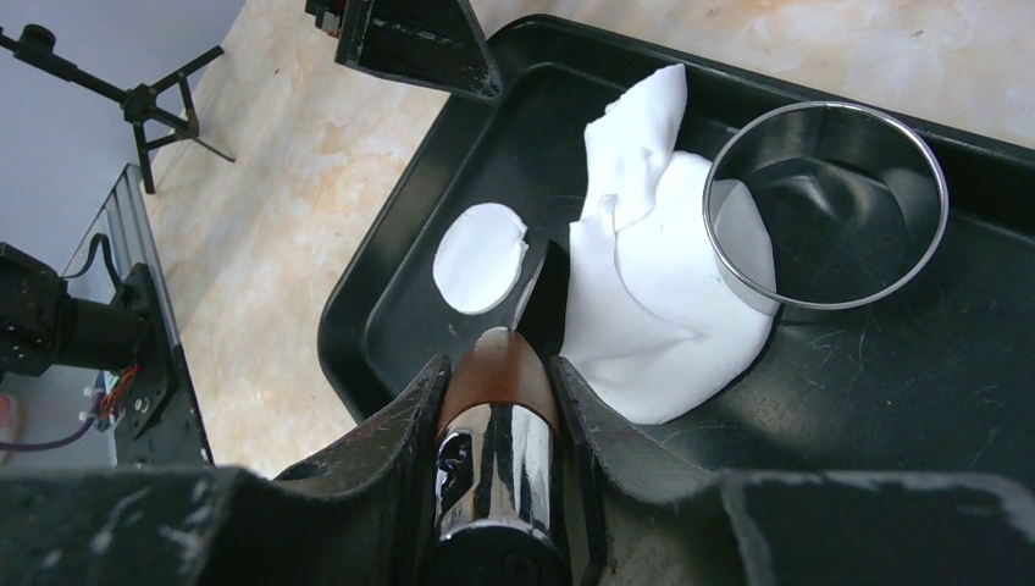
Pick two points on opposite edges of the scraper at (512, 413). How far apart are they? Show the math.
Actual size ≈ 2.4 cm
Endpoints: (439, 413), (558, 413)
Size in the image = 558 - 439 = 119 px
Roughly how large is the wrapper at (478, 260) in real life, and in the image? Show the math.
Actual size ≈ 6.4 cm
Endpoints: (455, 308), (506, 205)
Size in the image = √((506 - 455)² + (308 - 205)²) = 115 px
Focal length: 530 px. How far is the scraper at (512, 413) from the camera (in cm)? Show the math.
Depth = focal length · actual size / size in the image = 530 · 2.4 / 119 = 10.7 cm
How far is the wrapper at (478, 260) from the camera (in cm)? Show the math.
Depth = focal length · actual size / size in the image = 530 · 6.4 / 115 = 29.5 cm
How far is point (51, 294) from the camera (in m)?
0.45
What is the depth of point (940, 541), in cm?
3.2
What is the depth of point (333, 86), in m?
0.44
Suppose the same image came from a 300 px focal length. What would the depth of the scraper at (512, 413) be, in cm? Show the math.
Depth = focal length · actual size / size in the image = 300 · 2.4 / 119 = 6.1 cm
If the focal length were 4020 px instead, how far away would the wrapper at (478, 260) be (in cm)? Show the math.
Depth = focal length · actual size / size in the image = 4020 · 6.4 / 115 = 223.7 cm
